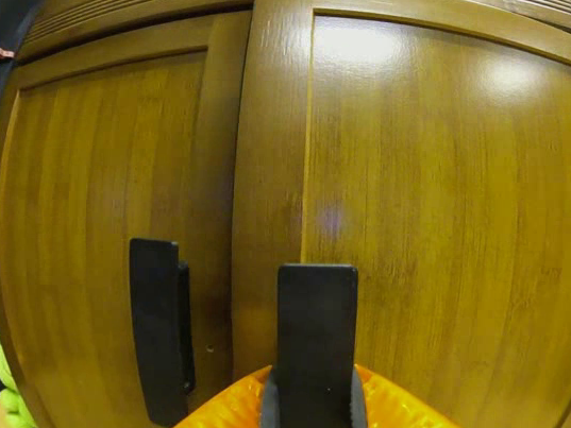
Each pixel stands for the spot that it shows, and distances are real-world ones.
Prompt: How far is the point at x=42, y=210 located from the point at x=520, y=20?
Response: around 39.4 cm

Prompt: Need to know the nearer one: the point at x=42, y=210 or the point at x=555, y=173.
Response: the point at x=555, y=173

Prompt: Say the depth of the point at x=74, y=418.
Response: around 23.3 cm

